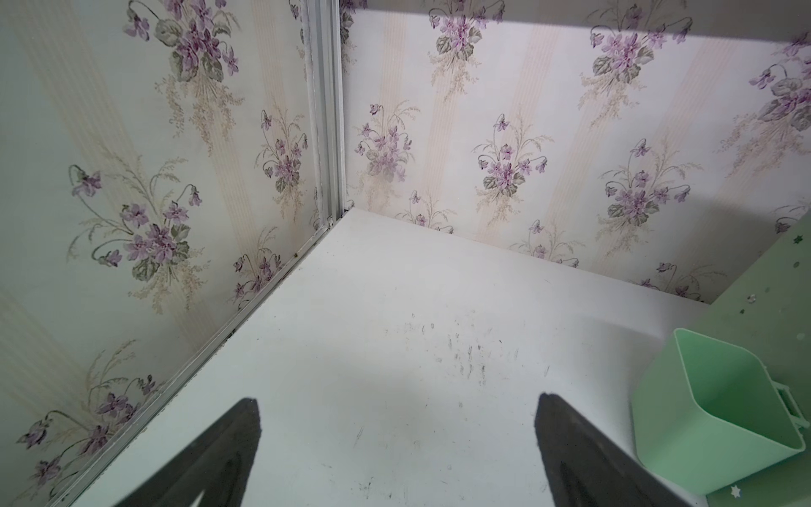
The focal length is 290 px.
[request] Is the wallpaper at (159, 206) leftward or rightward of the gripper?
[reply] left
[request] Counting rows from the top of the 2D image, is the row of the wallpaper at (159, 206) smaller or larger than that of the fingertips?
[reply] smaller
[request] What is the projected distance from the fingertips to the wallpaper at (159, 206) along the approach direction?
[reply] 21.8 cm
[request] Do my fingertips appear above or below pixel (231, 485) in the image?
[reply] above
